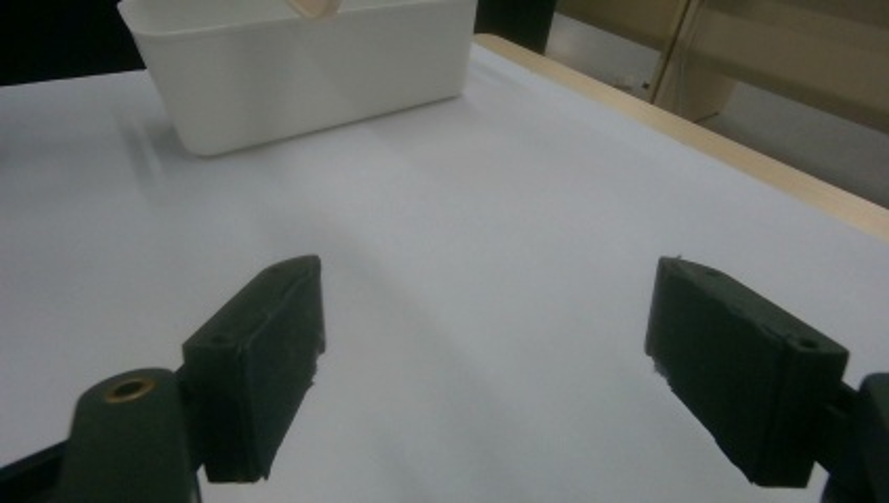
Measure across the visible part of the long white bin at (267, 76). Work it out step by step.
True size ≈ 25.7 cm
Opposite edges: (152, 77), (464, 77)
Size in pixels = 464 − 152 = 312 px
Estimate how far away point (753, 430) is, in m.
0.07
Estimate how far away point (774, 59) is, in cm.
138.9
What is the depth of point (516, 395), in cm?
21.6
